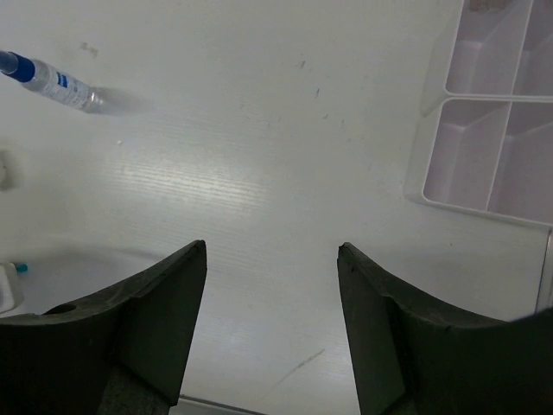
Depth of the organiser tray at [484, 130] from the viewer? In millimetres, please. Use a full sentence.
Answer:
The organiser tray at [484, 130] is at a depth of 308 mm.
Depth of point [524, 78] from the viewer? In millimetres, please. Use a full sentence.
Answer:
Point [524, 78] is at a depth of 349 mm.
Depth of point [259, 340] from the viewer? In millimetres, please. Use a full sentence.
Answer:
Point [259, 340] is at a depth of 383 mm.
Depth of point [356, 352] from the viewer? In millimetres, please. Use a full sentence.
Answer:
Point [356, 352] is at a depth of 111 mm.
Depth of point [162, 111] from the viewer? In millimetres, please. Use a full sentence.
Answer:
Point [162, 111] is at a depth of 398 mm.
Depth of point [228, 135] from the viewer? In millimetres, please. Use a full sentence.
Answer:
Point [228, 135] is at a depth of 389 mm.
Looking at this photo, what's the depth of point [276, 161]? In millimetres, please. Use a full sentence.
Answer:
The distance from the camera to point [276, 161] comes out to 383 mm.
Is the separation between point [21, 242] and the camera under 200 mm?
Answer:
nope
